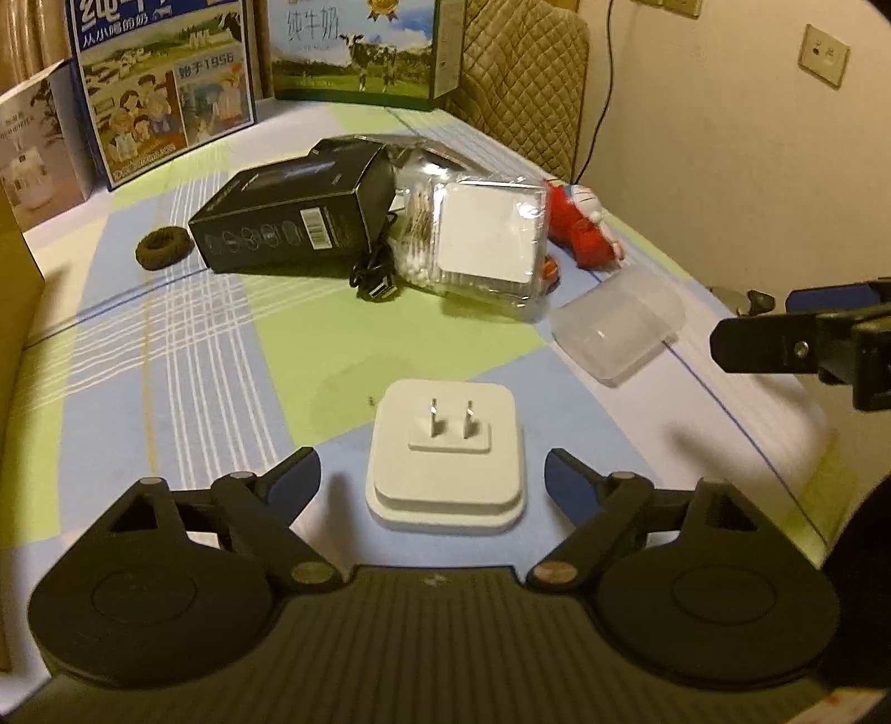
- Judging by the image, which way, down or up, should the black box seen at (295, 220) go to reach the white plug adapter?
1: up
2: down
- 2
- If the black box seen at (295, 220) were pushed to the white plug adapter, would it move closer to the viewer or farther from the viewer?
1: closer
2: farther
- 1
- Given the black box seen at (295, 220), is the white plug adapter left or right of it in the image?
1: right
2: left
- 1
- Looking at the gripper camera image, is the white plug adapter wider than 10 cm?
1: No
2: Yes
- 1
